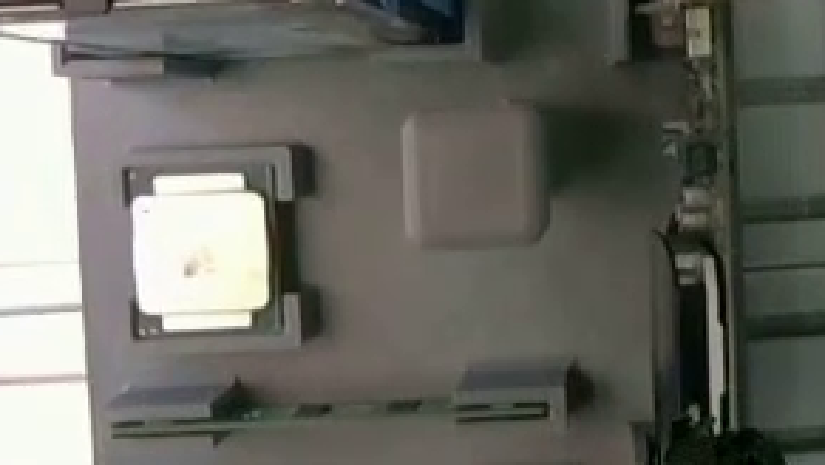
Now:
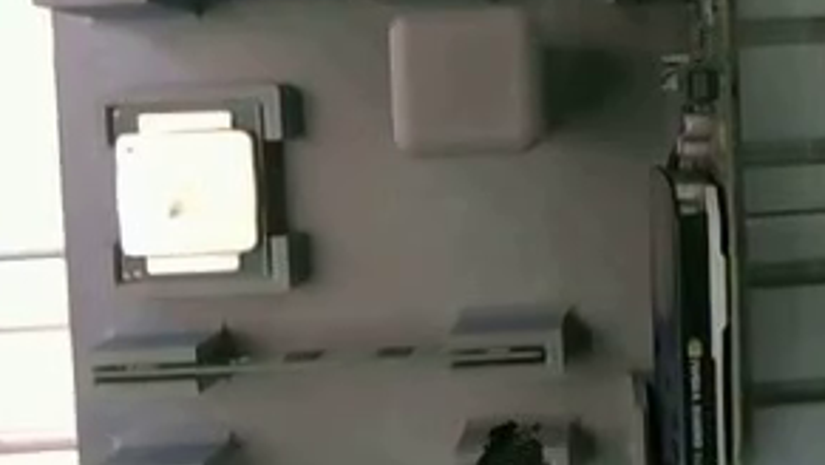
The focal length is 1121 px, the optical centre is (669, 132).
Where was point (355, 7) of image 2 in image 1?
[365, 71]
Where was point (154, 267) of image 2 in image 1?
[170, 324]
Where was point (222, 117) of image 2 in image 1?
[235, 179]
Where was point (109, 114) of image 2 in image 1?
[125, 176]
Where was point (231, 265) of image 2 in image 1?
[244, 321]
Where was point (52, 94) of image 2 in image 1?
[69, 153]
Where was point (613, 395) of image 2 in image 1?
[615, 445]
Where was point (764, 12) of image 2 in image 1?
[761, 72]
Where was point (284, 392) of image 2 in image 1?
[296, 443]
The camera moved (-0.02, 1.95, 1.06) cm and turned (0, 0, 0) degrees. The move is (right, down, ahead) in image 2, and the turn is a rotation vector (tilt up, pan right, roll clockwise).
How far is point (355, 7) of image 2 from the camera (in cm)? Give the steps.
In image 1: (365, 71)
Lens distortion: small
With the camera's turn undone = (365, 71) rotated by (0, 0, 0) degrees = (365, 71)
Shift in y = 71 - 7 = 64 px
Pixels from centre = 71 - 132 = -61 px
Depth = (focal length * move down - pixels from centre * move ahead) / shift = (1121 * 1.95 - (-61) * 1.06) / 64 = (2185.95 - (-64.66)) / 64 = 2250.61 / 64 = 35.2 cm
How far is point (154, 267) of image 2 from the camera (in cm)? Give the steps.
In image 1: (170, 324)
Lens distortion: small
With the camera's turn undone = (170, 324) rotated by (0, 0, 0) degrees = (170, 324)
Shift in y = 324 - 267 = 57 px
Pixels from centre = 324 - 132 = 192 px
Depth = (focal length * move down - pixels from centre * move ahead) / shift = (1121 * 1.95 - 192 * 1.06) / 57 = (2185.95 - 203.52) / 57 = 1982.43 / 57 = 34.8 cm
